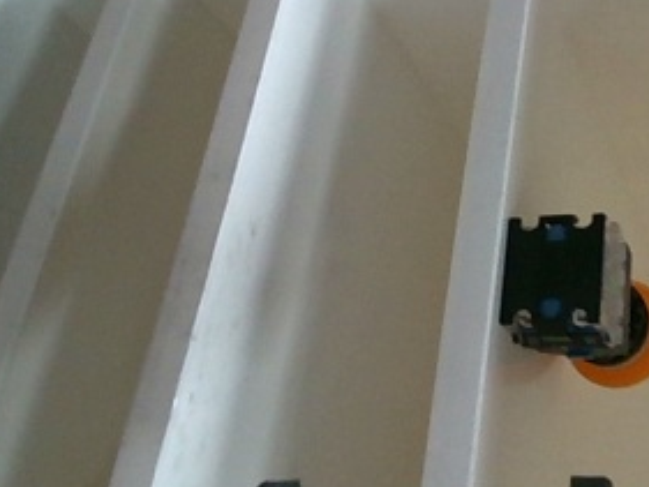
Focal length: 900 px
1. How far into the scene is the button located at x=580, y=294, counting from the camera in inches?
8.8
2. Say the depth of the surface at x=373, y=206. Give it in inches.
10.8
3. Of the surface at x=176, y=460 and the surface at x=58, y=405, which lies nearer to the camera?
surface at x=176, y=460
4. Give me the range from the camera to the surface at x=204, y=317. Give it in inches.
9.0
5. How far off is the surface at x=100, y=77 from whoever took this picture in inches?
11.6
6. I want to know how far the surface at x=527, y=310 is from the camera. Give it in inches.
9.0
